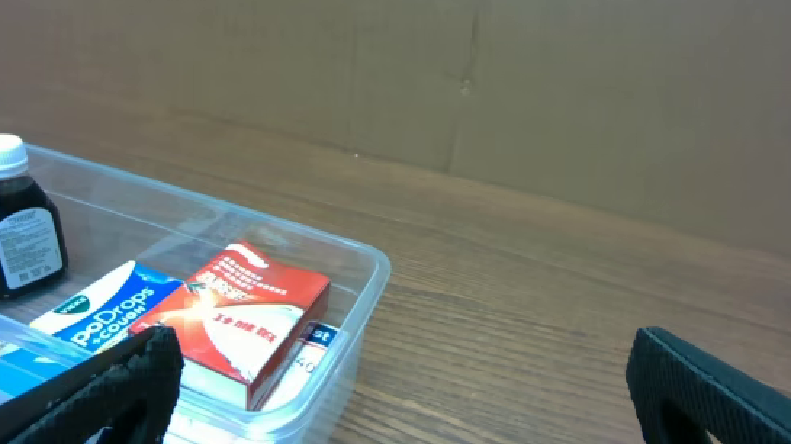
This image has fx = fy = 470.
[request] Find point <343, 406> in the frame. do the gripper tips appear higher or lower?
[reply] Higher.
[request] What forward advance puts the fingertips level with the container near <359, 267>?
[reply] About 17 centimeters.
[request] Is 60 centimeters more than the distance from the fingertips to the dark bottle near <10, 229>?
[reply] Yes.
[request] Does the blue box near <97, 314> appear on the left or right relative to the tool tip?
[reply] Left.
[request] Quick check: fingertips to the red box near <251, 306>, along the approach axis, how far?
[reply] About 13 centimeters.
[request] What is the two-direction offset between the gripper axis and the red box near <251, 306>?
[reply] Left: 8 centimeters / down: 10 centimeters.
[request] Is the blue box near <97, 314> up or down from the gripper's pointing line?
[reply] Down.
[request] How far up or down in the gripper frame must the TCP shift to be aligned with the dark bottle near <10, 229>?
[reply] Down: 9 centimeters.
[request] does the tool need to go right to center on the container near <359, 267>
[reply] No.
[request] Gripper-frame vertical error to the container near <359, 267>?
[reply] Down: 10 centimeters.
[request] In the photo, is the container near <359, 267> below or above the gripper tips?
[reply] Above.
